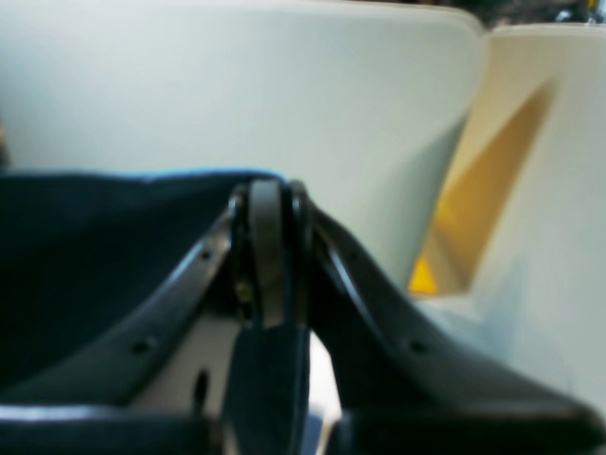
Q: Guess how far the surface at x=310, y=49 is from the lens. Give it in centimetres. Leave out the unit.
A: 43.8
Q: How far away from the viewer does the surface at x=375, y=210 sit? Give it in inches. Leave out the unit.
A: 21.9
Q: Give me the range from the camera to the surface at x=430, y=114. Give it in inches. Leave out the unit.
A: 18.9
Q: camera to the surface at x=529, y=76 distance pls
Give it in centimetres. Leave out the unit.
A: 53.2
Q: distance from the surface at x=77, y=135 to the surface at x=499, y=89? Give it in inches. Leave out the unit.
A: 27.2
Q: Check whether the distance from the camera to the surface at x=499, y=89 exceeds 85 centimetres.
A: nope
